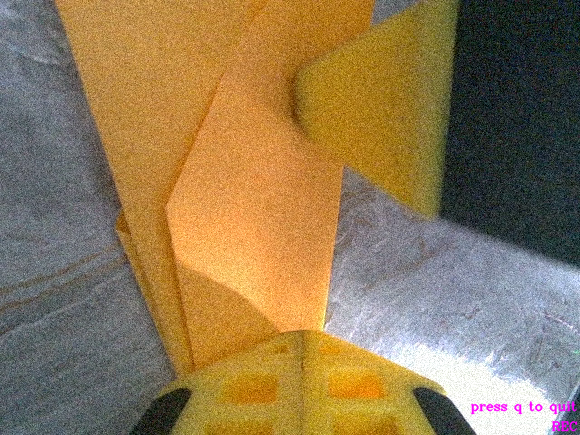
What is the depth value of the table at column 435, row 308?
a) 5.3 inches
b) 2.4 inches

a

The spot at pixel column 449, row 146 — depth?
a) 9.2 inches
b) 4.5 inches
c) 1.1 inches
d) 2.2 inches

d

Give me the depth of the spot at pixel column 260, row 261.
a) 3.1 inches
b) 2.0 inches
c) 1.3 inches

a

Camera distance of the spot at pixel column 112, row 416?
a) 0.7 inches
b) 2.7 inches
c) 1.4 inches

b

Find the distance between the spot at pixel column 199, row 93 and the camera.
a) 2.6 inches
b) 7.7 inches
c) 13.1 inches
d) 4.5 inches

a

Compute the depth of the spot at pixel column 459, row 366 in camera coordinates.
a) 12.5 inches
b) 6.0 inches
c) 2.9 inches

b

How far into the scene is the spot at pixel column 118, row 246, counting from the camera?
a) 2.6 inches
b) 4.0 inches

a

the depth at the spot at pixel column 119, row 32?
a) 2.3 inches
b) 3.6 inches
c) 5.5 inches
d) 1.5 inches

a

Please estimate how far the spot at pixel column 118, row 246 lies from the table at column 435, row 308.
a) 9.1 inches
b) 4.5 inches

b

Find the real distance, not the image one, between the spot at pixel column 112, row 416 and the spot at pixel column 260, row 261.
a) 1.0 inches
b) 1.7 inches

b

